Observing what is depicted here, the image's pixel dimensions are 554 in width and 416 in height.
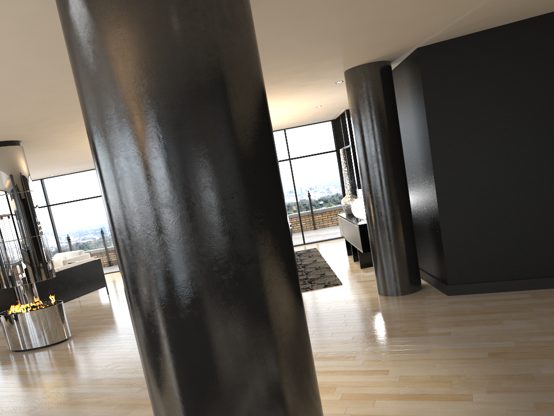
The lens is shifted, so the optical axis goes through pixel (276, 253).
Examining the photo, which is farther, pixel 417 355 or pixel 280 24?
pixel 417 355

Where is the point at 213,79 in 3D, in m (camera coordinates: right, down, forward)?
(-0.28, -0.76, 2.09)

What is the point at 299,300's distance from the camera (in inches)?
97.6

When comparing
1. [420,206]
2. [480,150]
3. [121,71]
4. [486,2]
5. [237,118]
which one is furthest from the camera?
[420,206]

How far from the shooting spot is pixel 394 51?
5031mm

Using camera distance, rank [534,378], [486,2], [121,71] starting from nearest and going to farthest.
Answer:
[121,71] → [534,378] → [486,2]

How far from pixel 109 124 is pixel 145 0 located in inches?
20.7

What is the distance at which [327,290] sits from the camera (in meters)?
6.70

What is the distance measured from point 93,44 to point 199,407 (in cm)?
165

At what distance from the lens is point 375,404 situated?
3336 mm

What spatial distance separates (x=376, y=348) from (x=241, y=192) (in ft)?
8.72

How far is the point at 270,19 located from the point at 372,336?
2.93 m

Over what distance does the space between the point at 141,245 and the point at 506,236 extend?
430 centimetres

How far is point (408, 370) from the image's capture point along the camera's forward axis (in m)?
3.77

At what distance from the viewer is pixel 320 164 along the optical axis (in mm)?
11148

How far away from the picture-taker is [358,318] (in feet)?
17.3

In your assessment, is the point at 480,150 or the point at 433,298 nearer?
the point at 480,150

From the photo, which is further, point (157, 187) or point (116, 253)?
point (116, 253)

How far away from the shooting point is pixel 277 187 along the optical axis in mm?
2366

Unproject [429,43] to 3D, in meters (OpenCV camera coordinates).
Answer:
(1.58, -2.18, 4.96)

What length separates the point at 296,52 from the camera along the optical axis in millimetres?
4342

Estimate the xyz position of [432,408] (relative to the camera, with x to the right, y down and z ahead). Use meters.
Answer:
(1.02, 1.02, 3.15)

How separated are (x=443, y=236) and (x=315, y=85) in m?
2.55
